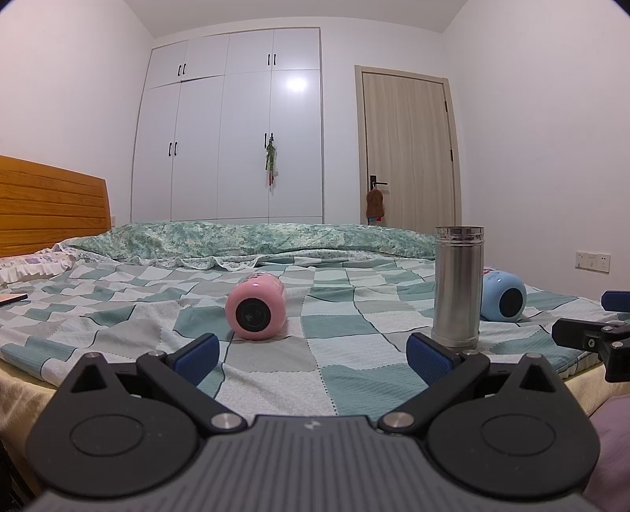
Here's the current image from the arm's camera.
Would the bed @ column 347, row 355 be more than 0.5 meters from the camera in this shot? no
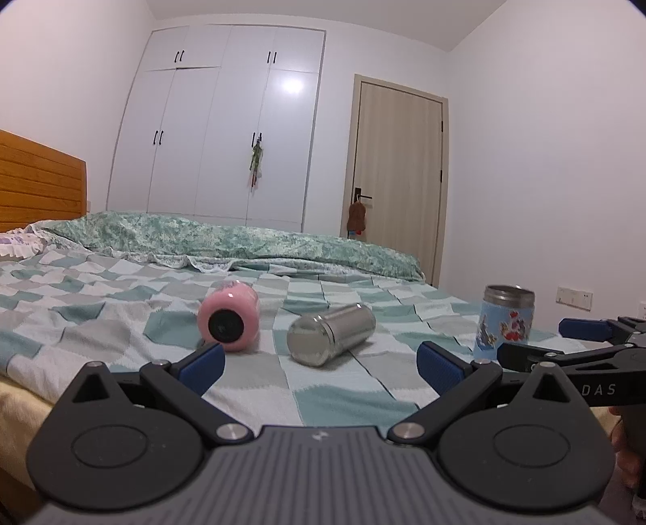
Would the checked bedspread @ column 121, row 307 be more than 0.2 meters from the camera in this shot? yes
